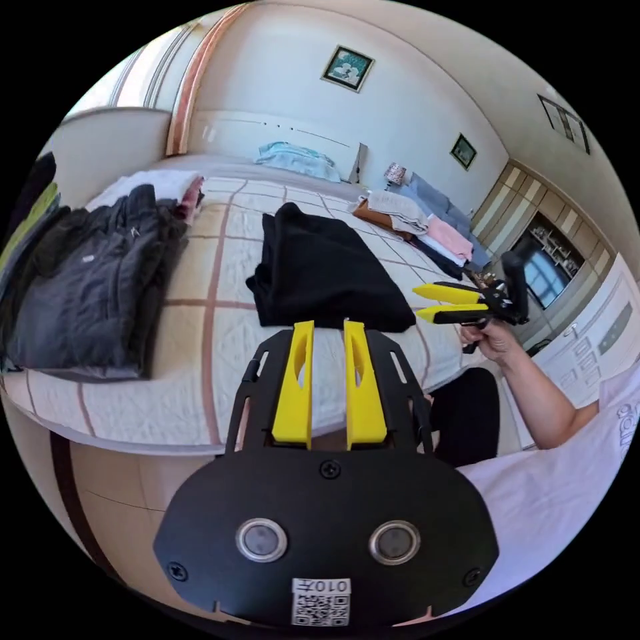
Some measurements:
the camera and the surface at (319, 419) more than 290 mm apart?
No
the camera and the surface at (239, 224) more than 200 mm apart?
Yes
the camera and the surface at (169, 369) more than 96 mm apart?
Yes
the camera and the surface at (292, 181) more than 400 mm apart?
Yes
